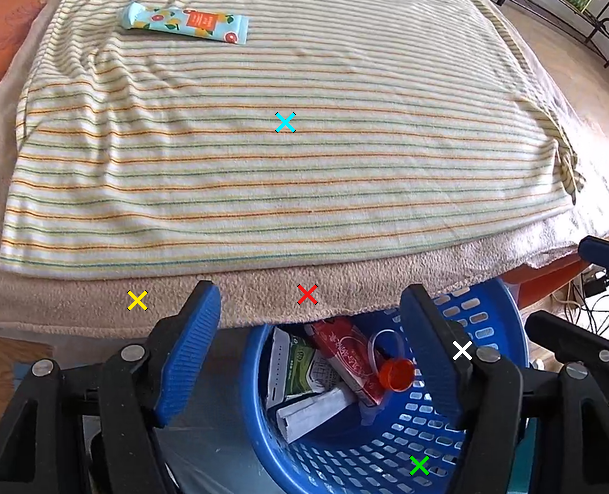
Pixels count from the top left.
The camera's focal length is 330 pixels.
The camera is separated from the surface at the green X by 26.2 cm.
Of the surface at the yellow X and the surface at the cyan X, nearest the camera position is the surface at the yellow X.
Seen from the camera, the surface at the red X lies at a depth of 17.0 cm.
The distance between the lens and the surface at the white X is 7.8 cm.
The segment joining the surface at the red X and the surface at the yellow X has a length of 8.7 cm.
